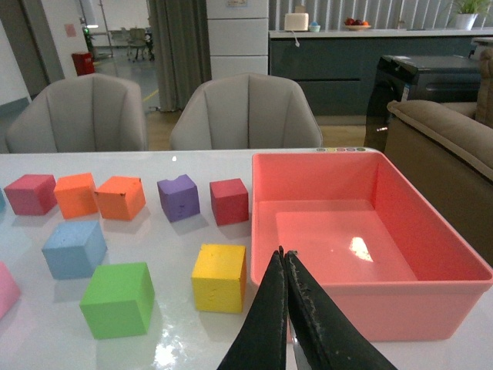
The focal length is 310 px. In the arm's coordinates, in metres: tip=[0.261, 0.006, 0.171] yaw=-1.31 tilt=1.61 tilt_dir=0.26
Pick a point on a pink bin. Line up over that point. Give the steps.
Pink bin: pixel (399, 271)
Where the gripper would land: below the picture
Error right in the picture: about 0.206 m
Error up in the picture: about 0.264 m
Picture right, in the arm's axes = (cos(yaw), sin(yaw)) = (cos(-1.31), sin(-1.31)) = (0.258, -0.966)
Picture up, in the arm's axes = (-sin(yaw), cos(yaw)) = (0.966, 0.258)
Move = error right * picture right + error up * picture up = 0.206 * (0.258, -0.966) + 0.264 * (0.966, 0.258) = (0.308, -0.131) m
New position = tip + move = (0.261, 0.006) + (0.308, -0.131) = (0.569, -0.125) m
Distance to move = sqrt(0.308^2 + (-0.131)^2) = 0.335 m
Lined up to begin with (within 0.02 m)? 0.335 >= 0.02, so no
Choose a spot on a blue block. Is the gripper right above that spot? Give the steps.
Blue block: pixel (74, 250)
Where the gripper would land: below the picture
Error right in the picture: about -0.258 m
Error up in the picture: about 0.258 m
Picture right, in the arm's axes = (cos(yaw), sin(yaw)) = (cos(-1.31), sin(-1.31)) = (0.258, -0.966)
Picture up, in the arm's axes = (-sin(yaw), cos(yaw)) = (0.966, 0.258)
Move = error right * picture right + error up * picture up = -0.258 * (0.258, -0.966) + 0.258 * (0.966, 0.258) = (0.183, 0.316) m
New position = tip + move = (0.261, 0.006) + (0.183, 0.316) = (0.444, 0.322) m
Distance to move = sqrt(0.183^2 + 0.316^2) = 0.365 m
Lined up (within 0.02 m)? 0.365 >= 0.02, so no
